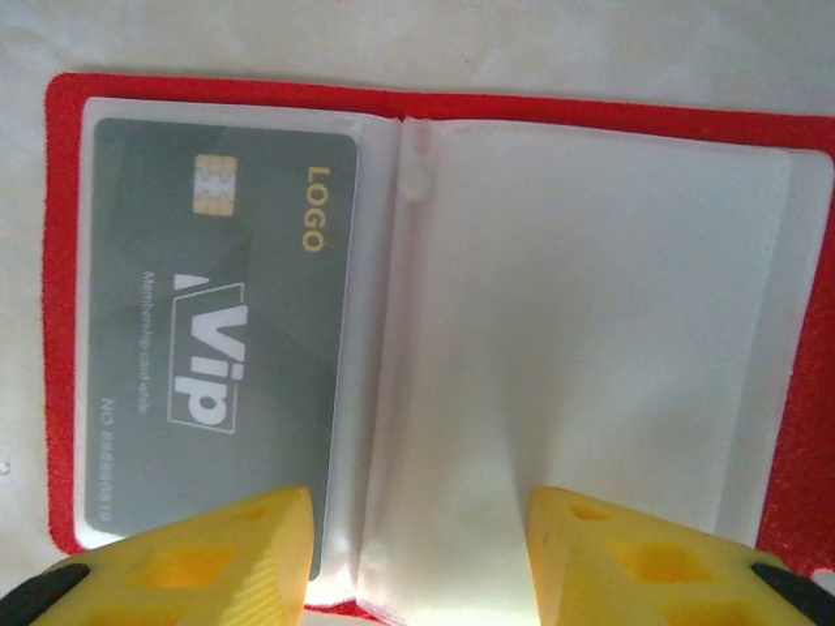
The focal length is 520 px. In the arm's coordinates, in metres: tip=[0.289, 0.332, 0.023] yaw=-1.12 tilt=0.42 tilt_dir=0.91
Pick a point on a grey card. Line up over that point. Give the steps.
Grey card: pixel (222, 326)
Where the gripper would land: (421, 512)
Error right in the picture ≈ -0.038 m
Error up in the picture ≈ 0.034 m
Picture right, in the arm's axes = (cos(yaw), sin(yaw)) = (cos(-1.12), sin(-1.12)) = (0.436, -0.900)
Picture up, in the arm's axes = (-sin(yaw), cos(yaw)) = (0.900, 0.436)
Move = error right · picture right + error up · picture up = -0.038 · (0.436, -0.900) + 0.034 · (0.900, 0.436) = (0.014, 0.049) m
Target = tip + move = (0.289, 0.332) + (0.014, 0.049) = (0.303, 0.381) m
Length of the move = √(0.014² + 0.049²) = 0.051 m
Lined up to begin with (within 0.02 m)? 0.051 ≥ 0.02, so no
